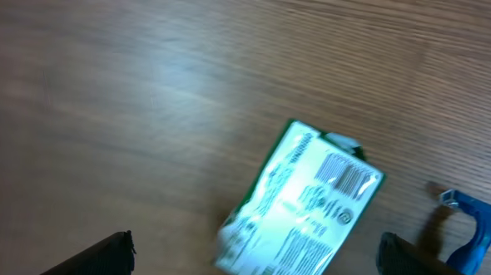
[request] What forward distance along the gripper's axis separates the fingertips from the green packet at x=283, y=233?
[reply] 34 mm.
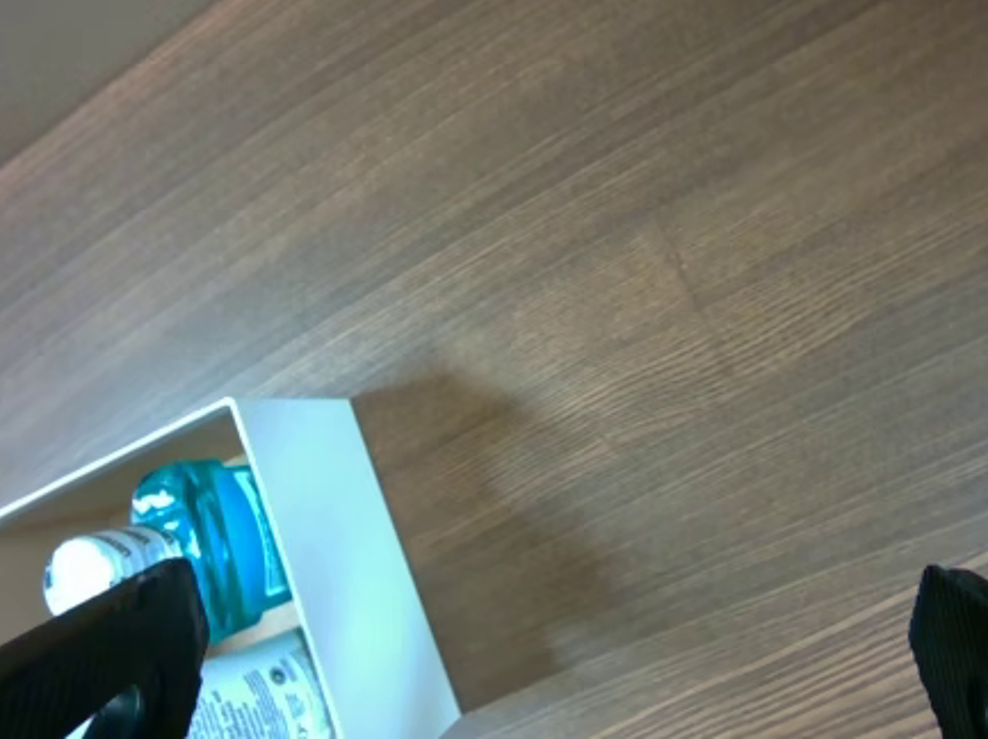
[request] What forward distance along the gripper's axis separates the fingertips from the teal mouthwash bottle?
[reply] 167 mm.
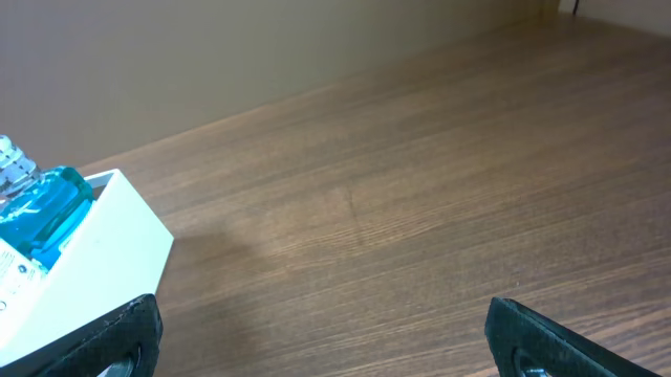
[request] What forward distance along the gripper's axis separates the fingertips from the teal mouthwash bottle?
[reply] 152 mm.
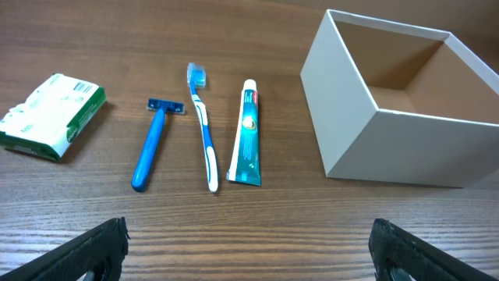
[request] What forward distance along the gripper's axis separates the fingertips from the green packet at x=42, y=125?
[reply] 138 mm.
